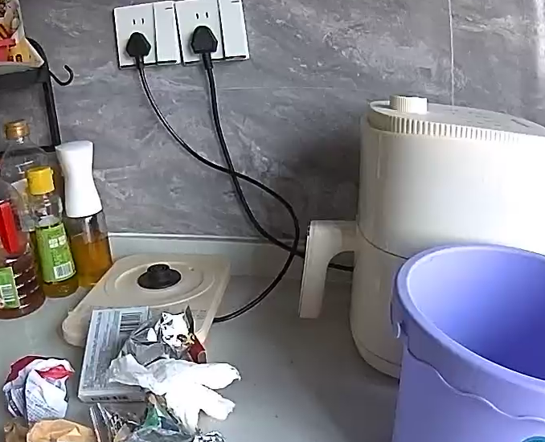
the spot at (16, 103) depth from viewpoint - 0.675 m
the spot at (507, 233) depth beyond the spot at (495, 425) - 0.160 m
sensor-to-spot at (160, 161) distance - 0.689 m
